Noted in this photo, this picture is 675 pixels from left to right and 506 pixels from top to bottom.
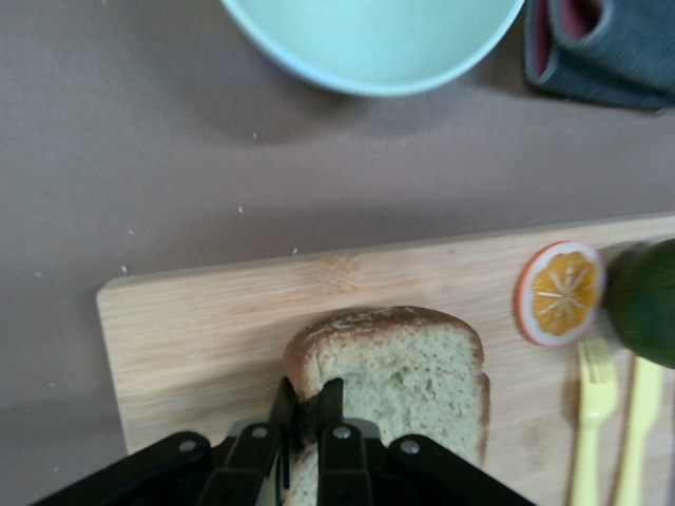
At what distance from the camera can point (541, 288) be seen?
0.213 m

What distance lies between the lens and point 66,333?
0.170 meters

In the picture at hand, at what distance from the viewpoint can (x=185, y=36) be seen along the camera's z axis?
0.531ft

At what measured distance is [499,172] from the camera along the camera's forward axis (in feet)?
0.702

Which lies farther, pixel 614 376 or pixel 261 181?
pixel 614 376

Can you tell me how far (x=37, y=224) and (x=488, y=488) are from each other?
0.181 m

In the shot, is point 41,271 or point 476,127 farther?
point 476,127

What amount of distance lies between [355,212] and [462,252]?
2.21 inches

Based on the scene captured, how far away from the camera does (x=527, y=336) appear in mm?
218

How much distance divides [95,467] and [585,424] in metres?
0.263

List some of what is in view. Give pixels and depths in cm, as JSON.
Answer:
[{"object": "wooden cutting board", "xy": [212, 328], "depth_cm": 17.3}, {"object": "yellow fork", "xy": [593, 423], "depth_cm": 24.0}, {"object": "avocado", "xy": [643, 300], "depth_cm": 19.4}]

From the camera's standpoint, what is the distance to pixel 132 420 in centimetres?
17.0

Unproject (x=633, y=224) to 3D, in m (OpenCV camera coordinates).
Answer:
(0.170, -0.018, 0.234)

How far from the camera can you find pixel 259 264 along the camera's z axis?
181mm

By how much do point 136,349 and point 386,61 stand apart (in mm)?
152

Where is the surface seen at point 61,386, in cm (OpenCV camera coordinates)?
(-12.0, 5.7, 17.4)

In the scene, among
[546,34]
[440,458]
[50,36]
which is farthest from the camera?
[546,34]

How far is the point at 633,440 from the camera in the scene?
25.8 cm
